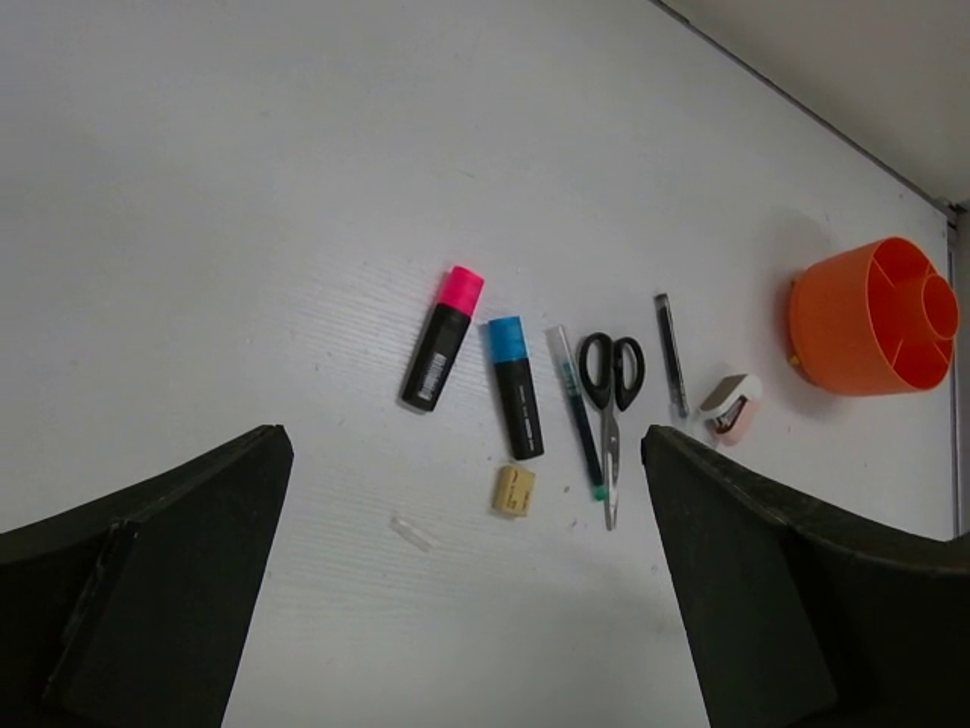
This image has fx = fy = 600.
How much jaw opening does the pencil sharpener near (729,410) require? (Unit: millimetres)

approximately 41 millimetres

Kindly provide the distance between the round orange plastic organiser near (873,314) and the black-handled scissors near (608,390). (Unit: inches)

approximately 11.2 inches

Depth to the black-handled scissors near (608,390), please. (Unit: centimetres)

approximately 47.8 centimetres

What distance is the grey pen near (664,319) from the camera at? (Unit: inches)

approximately 20.6 inches

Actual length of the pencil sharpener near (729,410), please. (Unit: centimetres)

approximately 6.3 centimetres

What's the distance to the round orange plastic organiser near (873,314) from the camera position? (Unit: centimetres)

approximately 55.2 centimetres

